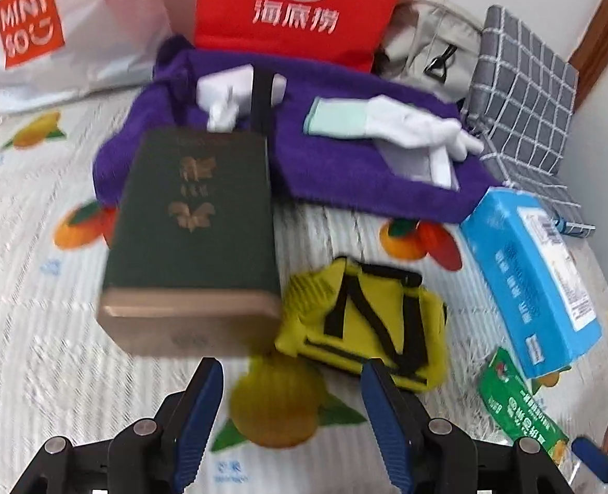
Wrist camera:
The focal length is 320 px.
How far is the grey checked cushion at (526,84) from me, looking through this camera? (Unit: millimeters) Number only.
326
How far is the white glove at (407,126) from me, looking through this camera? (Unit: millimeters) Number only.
278
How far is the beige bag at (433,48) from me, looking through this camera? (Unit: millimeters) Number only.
355
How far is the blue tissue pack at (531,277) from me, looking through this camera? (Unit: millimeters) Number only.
200
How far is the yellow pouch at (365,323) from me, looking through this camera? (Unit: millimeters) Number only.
176
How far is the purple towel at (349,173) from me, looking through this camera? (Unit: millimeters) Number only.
224
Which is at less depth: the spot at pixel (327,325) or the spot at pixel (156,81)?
spot at pixel (327,325)
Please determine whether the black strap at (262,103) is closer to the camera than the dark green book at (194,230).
No
